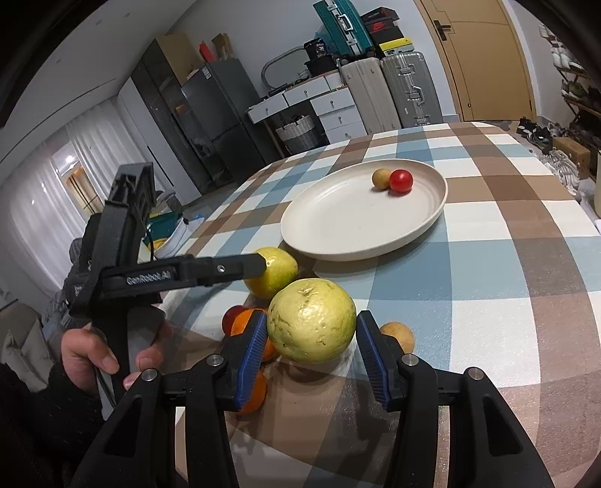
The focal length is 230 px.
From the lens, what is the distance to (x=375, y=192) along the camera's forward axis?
0.917 feet

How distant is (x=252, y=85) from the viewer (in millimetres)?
2021

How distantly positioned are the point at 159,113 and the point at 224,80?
4.193 ft

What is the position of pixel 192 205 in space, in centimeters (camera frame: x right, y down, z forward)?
(-188.6, -86.1, 323.9)

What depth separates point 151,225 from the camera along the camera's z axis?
0.807m

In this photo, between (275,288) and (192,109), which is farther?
(192,109)

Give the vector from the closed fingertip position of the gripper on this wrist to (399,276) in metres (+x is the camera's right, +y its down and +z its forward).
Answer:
(0.069, -0.023, 0.046)

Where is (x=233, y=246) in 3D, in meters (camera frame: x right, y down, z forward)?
(-0.123, -0.022, 0.350)

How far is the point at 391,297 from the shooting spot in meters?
0.166

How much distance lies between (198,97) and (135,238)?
2596 millimetres

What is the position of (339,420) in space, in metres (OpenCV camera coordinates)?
(0.017, 0.096, 0.113)

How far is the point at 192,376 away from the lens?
0.208ft

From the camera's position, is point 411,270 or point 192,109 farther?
point 192,109

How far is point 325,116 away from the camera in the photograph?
5.687 feet

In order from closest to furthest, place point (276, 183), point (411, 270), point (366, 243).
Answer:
point (411, 270) < point (366, 243) < point (276, 183)

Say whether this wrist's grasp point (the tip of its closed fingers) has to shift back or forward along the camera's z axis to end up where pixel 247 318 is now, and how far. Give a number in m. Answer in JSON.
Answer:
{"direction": "forward", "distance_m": 0.025}

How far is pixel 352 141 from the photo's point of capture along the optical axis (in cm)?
52.5

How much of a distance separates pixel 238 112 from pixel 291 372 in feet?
8.019

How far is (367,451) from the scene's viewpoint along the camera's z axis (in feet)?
0.301

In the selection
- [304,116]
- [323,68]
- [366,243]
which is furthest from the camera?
[304,116]

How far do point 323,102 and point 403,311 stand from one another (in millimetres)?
2017

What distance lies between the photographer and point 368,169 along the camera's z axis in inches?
12.07

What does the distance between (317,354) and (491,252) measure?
0.161 metres

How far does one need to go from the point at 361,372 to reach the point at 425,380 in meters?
0.077

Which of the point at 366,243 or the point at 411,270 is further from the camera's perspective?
the point at 366,243

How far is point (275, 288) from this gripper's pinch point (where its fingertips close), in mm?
72

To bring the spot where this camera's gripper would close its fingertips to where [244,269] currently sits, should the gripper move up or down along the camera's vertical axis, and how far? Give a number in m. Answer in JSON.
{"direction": "up", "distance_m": 0.030}
